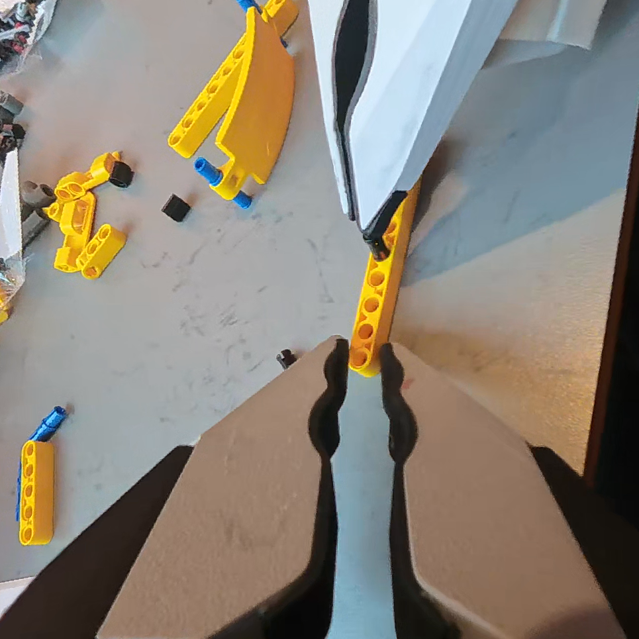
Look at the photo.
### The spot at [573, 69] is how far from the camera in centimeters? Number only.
15.6

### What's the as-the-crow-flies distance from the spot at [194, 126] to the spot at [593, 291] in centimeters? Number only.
16.3

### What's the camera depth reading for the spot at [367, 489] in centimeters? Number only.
14.3

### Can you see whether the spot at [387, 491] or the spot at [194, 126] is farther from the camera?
spot at [194, 126]

